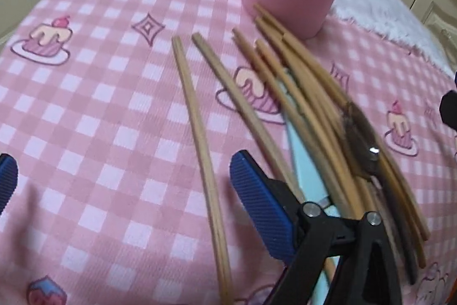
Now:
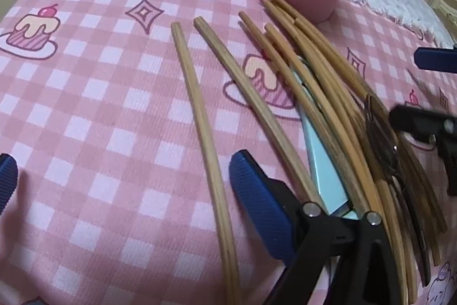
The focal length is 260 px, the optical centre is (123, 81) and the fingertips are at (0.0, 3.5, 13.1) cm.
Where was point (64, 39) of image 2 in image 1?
[76, 47]
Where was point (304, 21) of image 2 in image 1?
[290, 37]
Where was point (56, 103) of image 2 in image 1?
[68, 103]
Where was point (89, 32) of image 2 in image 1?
[99, 42]
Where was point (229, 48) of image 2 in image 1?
[222, 60]
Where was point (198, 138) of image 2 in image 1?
[193, 136]
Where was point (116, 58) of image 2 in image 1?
[122, 66]
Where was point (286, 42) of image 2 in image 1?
[274, 56]
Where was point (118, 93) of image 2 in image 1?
[124, 96]
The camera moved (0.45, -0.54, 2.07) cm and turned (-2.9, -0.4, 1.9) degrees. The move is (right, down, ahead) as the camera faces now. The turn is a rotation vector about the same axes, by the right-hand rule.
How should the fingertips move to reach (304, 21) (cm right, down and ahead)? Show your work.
In image 1: (290, 37)
Lens distortion: too large to triangulate
Estimated depth ~ 13.7 cm
Right of the camera ~ 11.9 cm
Down from the camera ~ -3.9 cm
Offset = (right, down, depth) - fingertips = (11.9, -3.9, 13.7) - (0.0, 3.5, 13.1) = (11.9, -7.4, 0.6) cm
Between the fingers? no
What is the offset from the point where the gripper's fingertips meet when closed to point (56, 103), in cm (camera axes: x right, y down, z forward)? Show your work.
In image 1: (68, 103)
Lens distortion: small
Without the rotation = (68, 103) rotated by (2.9, 0.4, -1.9) degrees = (71, 92)
Disparity in x = 71 - 56 = 15 px
Pixels from centre = 71 - 123 = -52 px
Depth = (focal length * move right - pixels from centre * move ahead) / disparity = (260 * 0.45 - (-52) * 2.07) / 15 = (117 - (-107.64)) / 15 = 224.64 / 15 = 15.0 cm
Right of the camera = (x - centre x) * depth / focal length = (56 - 123) * 15.0 / 260 = -3.9 cm
Down from the camera = (y - centre y) * depth / focal length = (103 - 81) * 15.0 / 260 = 1.3 cm
Offset = (right, down, depth) - fingertips = (-3.9, 1.3, 15.0) - (0.0, 3.5, 13.1) = (-3.9, -2.2, 1.9) cm
Between the fingers? no
